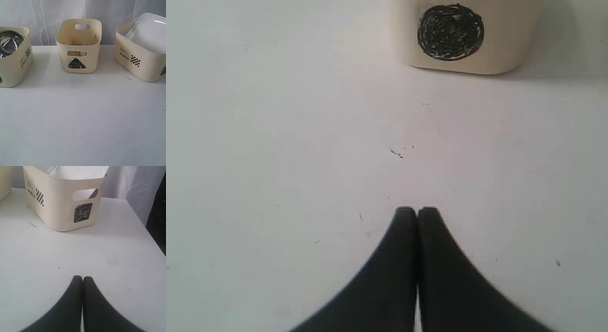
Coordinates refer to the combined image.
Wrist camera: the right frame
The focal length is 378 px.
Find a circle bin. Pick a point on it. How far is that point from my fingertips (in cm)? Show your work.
Where the fingertips would meet: at (416, 234), depth ≈ 12.0 cm
Circle bin: at (467, 38), depth ≈ 38.4 cm
Ahead = object depth − fingertip depth = 38.4 − 12.0 = 26.4 cm
Right of the fingertips ≈ 5.5 cm
Down from the fingertips ≈ -12.7 cm
Straight-line distance = √(ahead² + right² + down²) = √(26.4² + 5.5² + (-12.7)²) = 29.8 cm
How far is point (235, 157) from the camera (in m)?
0.327
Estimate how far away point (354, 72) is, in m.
0.429
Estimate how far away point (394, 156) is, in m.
0.330
